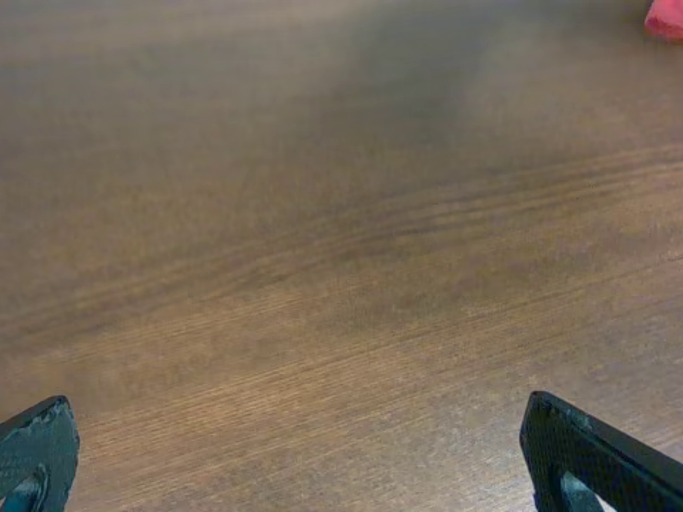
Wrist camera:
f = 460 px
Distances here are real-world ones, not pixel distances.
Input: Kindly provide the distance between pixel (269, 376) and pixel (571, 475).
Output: 20.6 cm or so.
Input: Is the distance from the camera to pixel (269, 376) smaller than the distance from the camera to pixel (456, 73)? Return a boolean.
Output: true
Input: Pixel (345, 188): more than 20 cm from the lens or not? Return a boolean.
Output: true
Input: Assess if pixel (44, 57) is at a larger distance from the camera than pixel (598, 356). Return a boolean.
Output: true
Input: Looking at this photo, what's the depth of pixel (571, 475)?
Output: 8.4 cm.
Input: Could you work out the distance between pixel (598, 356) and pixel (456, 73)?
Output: roughly 28.1 cm
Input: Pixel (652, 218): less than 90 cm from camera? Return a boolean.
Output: true
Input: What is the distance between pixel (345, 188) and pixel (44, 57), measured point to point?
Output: My estimate is 29.6 cm.
